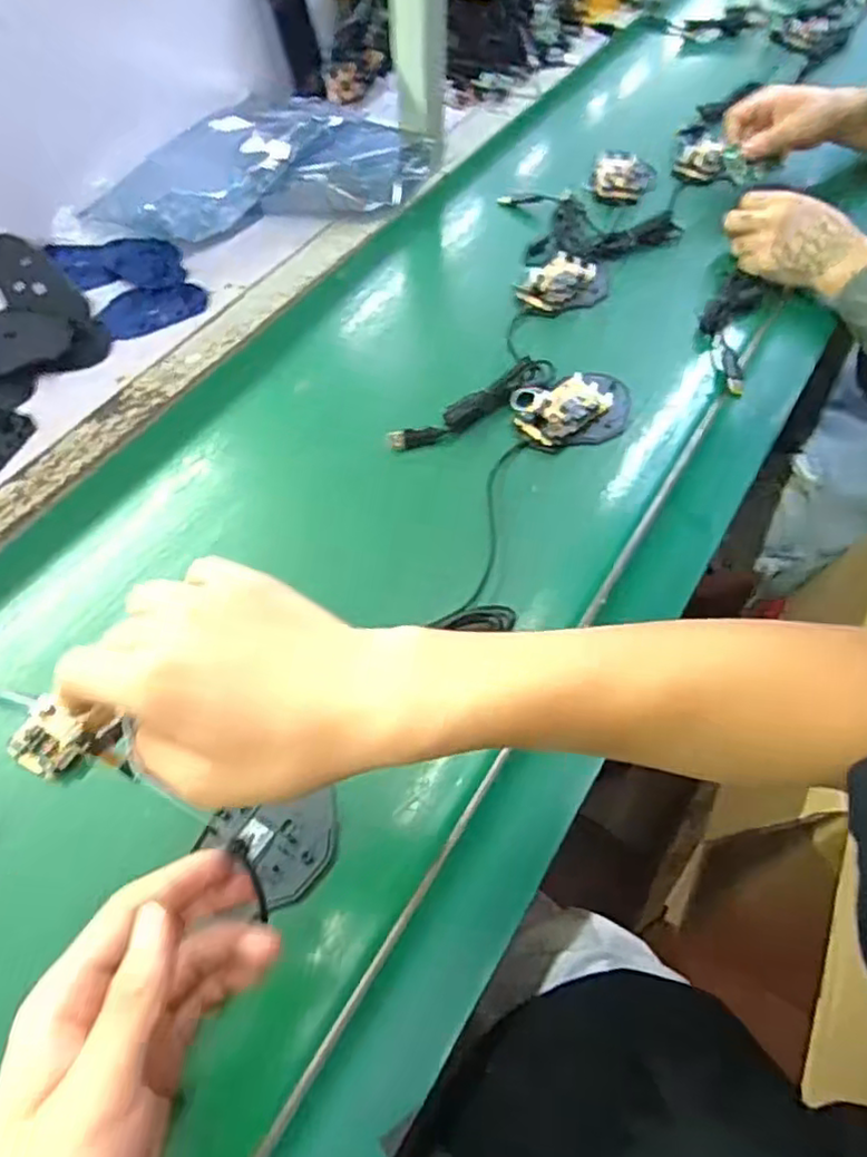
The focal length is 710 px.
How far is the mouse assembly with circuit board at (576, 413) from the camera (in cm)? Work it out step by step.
Edges: (512, 419), (629, 400)
Actual size ≈ 10.2 cm
Size in the image = √((629 - 512)² + (419 - 400)²) = 119 px
Distance = focal length × actual size / size in the image = 710 × 10.2 / 119 = 60.9 cm
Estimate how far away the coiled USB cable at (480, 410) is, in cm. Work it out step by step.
Edges: (394, 450), (548, 363)
Actual size ≈ 15.1 cm
Size in the image = √((548 - 394)² + (450 - 363)²) = 177 px
Distance = focal length × actual size / size in the image = 710 × 15.1 / 177 = 60.6 cm
